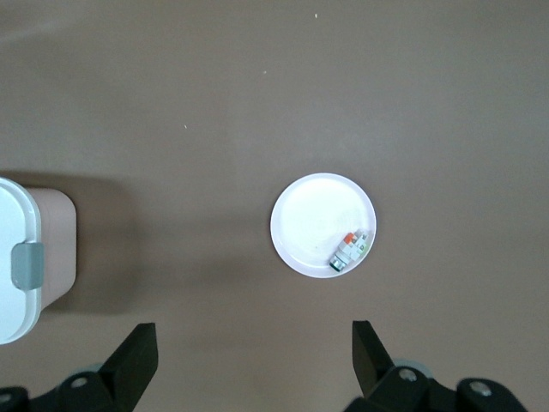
**the white plate seen at x=322, y=206, width
[mm] Number only.**
185

**If I'm looking through this camera, how far away is the white plate seen at x=322, y=206 in mm? Number only.**
592

